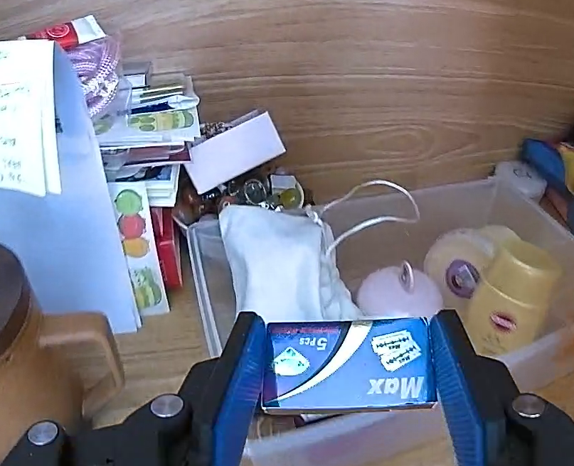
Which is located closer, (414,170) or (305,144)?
(305,144)

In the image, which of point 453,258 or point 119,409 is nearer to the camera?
point 119,409

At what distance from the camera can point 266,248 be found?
259 mm

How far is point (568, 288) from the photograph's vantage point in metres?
0.271

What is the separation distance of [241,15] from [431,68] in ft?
0.613

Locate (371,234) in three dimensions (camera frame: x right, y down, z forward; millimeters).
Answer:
(63, 1, 324)

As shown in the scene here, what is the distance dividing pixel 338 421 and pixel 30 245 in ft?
0.701

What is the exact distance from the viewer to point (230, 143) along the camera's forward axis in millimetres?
305

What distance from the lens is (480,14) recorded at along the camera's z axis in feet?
1.156

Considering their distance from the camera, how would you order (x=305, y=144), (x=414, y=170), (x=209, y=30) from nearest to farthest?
(x=209, y=30) < (x=305, y=144) < (x=414, y=170)

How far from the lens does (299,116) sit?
0.380 m

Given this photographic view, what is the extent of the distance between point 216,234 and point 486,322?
180 mm

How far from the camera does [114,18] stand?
292mm

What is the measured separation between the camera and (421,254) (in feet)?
1.157

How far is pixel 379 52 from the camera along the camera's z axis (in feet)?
1.181

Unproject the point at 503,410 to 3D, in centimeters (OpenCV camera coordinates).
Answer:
(4.1, 3.5, 7.2)

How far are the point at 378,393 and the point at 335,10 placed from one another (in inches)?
12.52

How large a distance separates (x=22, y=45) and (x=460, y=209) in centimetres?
32.2

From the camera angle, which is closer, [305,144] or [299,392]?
[299,392]

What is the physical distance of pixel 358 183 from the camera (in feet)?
1.424

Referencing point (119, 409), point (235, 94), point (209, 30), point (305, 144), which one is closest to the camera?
point (119, 409)

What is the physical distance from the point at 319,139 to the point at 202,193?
13.2cm

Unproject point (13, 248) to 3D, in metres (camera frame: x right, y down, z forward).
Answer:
(-0.180, 0.012, 0.246)
